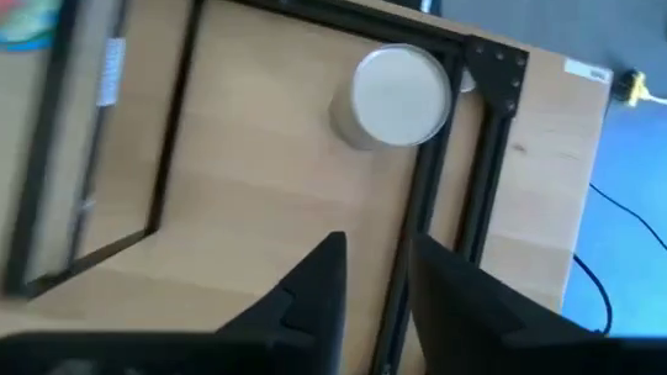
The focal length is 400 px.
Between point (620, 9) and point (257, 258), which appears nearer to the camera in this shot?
point (257, 258)

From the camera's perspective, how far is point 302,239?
1.171 ft

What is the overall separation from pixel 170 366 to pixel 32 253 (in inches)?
7.63

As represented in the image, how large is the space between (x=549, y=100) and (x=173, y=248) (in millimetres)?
364

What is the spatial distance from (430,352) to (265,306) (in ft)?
0.164

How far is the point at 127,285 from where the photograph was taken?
339 mm

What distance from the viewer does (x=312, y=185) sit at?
355 millimetres

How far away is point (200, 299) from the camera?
1.142ft

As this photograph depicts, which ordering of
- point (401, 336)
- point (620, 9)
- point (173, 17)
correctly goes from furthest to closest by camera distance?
point (620, 9) → point (401, 336) → point (173, 17)

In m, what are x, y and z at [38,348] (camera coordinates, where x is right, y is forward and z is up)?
(-0.025, 0.034, -0.014)

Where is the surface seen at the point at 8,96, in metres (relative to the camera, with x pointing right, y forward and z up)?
(-0.259, 0.318, 0.072)

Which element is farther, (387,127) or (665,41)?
(665,41)

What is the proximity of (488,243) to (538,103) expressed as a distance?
0.139 metres

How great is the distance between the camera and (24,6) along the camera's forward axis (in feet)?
0.594

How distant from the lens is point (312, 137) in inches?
13.86

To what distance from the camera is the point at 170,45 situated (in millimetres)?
331

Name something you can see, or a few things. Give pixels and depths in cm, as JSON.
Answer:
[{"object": "rail", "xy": [427, 175], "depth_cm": 35.9}]

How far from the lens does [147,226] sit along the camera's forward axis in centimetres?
33.8
